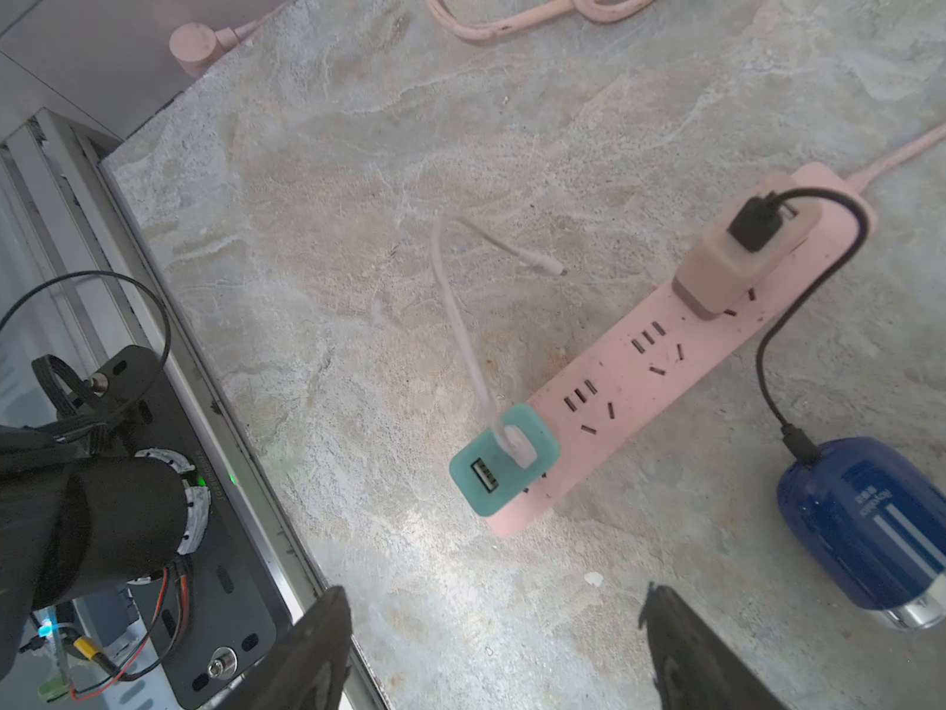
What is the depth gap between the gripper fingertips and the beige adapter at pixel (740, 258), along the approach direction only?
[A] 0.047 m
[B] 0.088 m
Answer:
[B]
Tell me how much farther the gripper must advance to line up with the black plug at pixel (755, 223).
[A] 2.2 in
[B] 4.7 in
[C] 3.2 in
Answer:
[C]
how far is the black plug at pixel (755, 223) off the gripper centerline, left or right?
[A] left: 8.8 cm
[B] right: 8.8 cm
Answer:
[B]
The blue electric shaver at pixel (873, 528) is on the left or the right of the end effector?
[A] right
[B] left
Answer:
[A]
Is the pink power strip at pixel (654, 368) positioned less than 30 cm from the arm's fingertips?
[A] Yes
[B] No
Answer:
[A]
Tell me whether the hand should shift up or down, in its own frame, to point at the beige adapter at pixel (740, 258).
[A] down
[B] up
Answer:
[B]
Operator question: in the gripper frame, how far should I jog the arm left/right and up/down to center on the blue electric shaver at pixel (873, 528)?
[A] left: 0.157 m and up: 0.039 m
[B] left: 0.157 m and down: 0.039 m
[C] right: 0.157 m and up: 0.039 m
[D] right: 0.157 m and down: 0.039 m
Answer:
[D]
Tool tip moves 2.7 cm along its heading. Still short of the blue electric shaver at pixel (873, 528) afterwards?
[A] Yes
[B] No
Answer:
[A]
